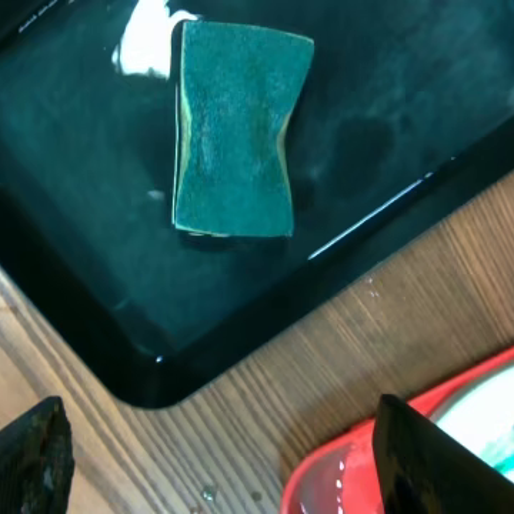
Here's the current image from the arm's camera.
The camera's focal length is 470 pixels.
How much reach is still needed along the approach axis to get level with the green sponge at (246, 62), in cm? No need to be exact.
14
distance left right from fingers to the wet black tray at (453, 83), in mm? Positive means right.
112
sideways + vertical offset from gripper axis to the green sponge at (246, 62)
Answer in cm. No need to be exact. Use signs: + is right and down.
(1, -6)
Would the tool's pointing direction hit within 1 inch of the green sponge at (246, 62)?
No.
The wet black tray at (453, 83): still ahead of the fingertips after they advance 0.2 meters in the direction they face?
No.
